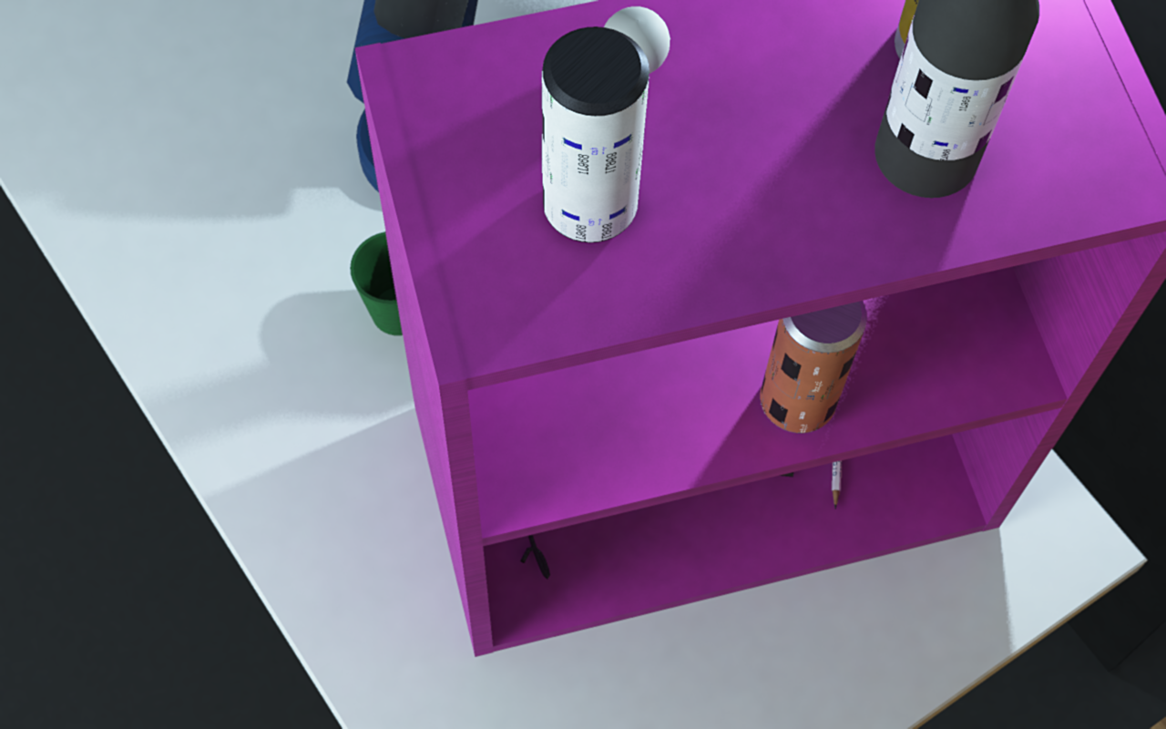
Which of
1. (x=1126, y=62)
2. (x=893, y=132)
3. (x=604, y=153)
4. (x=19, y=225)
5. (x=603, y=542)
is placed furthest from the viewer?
(x=19, y=225)

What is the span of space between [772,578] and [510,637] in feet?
0.710

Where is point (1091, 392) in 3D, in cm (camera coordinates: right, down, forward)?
(57.4, 3.1, 198.1)

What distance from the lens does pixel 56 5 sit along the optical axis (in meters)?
1.668

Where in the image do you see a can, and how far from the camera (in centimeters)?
[811,365], 110.3 centimeters

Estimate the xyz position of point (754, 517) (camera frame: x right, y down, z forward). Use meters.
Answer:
(0.141, 0.125, 1.441)

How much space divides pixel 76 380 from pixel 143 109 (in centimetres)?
95.2

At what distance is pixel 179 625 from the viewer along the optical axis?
7.644 ft

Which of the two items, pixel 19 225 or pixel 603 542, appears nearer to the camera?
pixel 603 542

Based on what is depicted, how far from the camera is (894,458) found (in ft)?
4.808

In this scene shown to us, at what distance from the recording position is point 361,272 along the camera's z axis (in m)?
1.484

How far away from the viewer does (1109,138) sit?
3.324ft

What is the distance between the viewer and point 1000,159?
1.006 m

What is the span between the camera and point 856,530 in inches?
56.58

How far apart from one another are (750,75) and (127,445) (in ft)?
5.300

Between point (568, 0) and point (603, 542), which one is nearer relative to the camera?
point (603, 542)

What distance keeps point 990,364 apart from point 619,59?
47.2 centimetres

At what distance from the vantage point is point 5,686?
229.0 cm
